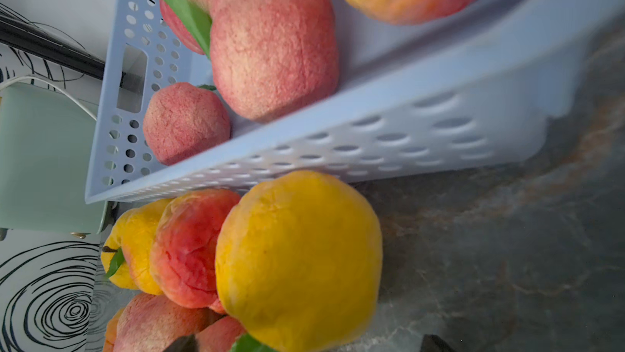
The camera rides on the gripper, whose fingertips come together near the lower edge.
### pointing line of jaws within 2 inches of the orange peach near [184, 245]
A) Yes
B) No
B

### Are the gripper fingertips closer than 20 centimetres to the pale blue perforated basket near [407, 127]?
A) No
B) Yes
B

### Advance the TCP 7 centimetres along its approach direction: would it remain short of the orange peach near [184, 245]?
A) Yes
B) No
B

